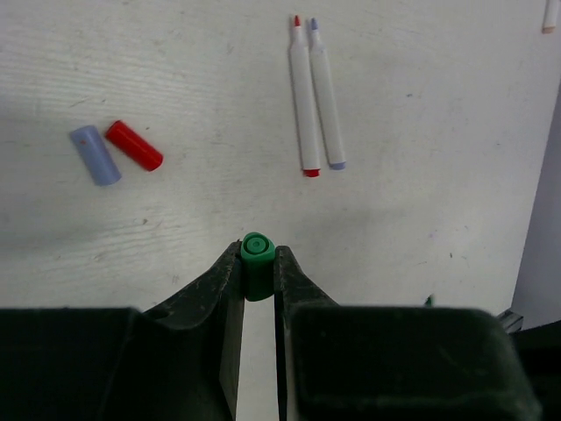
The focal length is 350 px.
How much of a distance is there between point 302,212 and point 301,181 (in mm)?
26

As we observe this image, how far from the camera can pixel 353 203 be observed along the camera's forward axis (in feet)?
1.028

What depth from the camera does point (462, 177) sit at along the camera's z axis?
42.6 cm

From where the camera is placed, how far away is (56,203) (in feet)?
0.577

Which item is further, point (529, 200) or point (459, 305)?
point (529, 200)

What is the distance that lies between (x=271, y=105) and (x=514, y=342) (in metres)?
0.214

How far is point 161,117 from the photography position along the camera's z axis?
198 millimetres

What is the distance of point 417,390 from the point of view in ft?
0.097

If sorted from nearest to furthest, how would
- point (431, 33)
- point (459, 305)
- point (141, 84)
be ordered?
point (141, 84) → point (431, 33) → point (459, 305)

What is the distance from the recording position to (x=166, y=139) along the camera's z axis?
0.202m

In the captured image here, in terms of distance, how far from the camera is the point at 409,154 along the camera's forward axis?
34.9cm

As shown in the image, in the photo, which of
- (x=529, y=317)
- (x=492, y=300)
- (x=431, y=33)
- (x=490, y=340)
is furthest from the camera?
(x=529, y=317)

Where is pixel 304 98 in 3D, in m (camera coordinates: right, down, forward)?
(0.022, -0.082, 0.246)

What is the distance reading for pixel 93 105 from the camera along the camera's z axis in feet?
0.577

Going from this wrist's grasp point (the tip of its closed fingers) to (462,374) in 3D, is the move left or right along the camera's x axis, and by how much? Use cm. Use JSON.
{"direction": "right", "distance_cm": 2.2}

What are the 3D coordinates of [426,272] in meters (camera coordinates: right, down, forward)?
(0.188, 0.072, 0.423)

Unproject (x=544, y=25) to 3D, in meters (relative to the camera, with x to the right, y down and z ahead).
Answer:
(0.371, -0.257, 0.468)

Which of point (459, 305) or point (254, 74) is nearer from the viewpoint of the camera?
point (254, 74)

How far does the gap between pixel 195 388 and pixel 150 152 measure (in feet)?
0.497

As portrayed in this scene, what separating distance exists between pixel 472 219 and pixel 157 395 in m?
0.508

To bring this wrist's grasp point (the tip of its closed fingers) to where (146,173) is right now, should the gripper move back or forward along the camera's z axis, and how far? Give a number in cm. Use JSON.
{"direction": "forward", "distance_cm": 5.0}

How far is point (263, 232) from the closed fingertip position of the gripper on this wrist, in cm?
11.0

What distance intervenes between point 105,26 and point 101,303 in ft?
0.494

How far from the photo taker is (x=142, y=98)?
0.621 feet

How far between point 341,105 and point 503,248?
45.5cm

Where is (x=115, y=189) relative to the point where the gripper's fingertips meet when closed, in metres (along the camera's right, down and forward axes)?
(-0.083, -0.030, 0.042)
